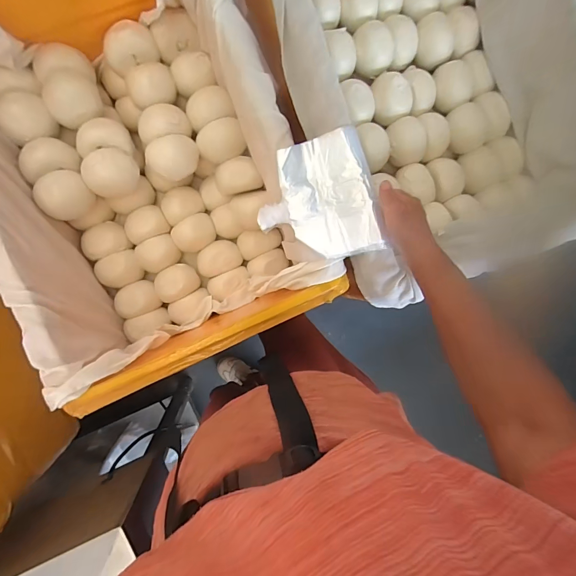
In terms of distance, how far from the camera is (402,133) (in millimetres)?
652

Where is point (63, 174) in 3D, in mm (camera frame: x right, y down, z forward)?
(-356, -180, 554)

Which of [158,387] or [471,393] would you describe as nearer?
[471,393]

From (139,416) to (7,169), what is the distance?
0.73 metres

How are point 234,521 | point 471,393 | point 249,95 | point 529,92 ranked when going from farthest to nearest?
point 529,92, point 249,95, point 471,393, point 234,521

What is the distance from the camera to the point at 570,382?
4.959ft

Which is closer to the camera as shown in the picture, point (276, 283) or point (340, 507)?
point (340, 507)

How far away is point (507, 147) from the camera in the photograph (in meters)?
0.66

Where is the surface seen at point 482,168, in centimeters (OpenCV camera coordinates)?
(38.8, -23.9, 69.9)

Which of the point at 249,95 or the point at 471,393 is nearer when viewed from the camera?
the point at 471,393

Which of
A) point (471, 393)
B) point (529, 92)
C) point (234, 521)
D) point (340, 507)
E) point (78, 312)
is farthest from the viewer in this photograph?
point (529, 92)

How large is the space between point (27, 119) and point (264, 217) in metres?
0.42

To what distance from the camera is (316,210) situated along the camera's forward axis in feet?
1.66

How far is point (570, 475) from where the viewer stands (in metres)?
0.21

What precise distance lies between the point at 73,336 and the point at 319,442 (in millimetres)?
397

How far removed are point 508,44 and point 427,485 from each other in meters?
0.76

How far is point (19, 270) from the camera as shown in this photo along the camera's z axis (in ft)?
1.50

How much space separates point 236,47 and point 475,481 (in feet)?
1.84

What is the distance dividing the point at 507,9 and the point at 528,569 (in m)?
0.81

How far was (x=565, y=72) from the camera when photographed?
1.860 feet

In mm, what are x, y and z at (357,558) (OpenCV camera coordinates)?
(37, 144, 186)

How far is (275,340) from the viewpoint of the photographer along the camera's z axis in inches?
32.72

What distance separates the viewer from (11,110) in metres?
0.55
